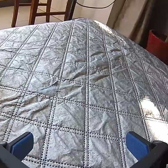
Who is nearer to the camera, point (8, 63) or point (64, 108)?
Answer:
Point (64, 108).
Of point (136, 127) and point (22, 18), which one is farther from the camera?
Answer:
Point (22, 18).
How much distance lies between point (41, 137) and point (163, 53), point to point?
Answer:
0.878 m.
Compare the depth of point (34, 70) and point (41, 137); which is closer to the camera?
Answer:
Point (41, 137).
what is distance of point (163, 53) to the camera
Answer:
0.838 m.
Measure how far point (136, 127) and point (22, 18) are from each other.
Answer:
1.674 m.
